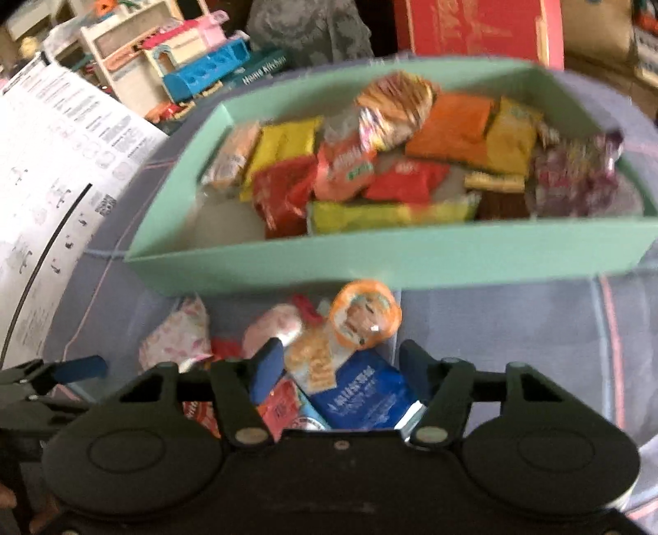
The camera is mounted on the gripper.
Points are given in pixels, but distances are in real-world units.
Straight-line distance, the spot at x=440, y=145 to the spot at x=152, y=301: 0.289 metres.
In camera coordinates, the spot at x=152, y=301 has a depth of 0.241 metres.
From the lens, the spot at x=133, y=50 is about 0.541 metres away.
